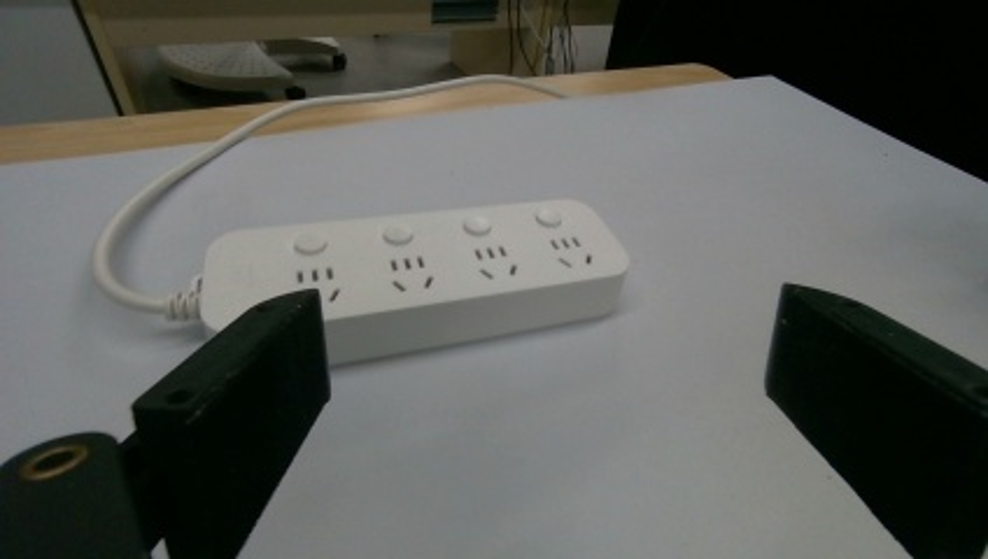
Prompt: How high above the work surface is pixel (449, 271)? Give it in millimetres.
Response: Roughly 31 mm

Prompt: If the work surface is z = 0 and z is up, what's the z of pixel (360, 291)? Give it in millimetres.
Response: Roughly 32 mm

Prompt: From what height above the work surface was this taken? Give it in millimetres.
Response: Roughly 195 mm

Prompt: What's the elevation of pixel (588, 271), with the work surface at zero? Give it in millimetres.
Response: Roughly 31 mm

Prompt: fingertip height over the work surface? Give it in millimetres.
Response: Roughly 114 mm

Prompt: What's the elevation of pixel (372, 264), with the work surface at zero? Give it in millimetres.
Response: Roughly 32 mm

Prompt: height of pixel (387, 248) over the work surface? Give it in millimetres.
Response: Roughly 31 mm

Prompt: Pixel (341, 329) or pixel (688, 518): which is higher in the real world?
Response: Pixel (341, 329)

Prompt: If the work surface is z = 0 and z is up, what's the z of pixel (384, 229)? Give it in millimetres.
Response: Roughly 31 mm

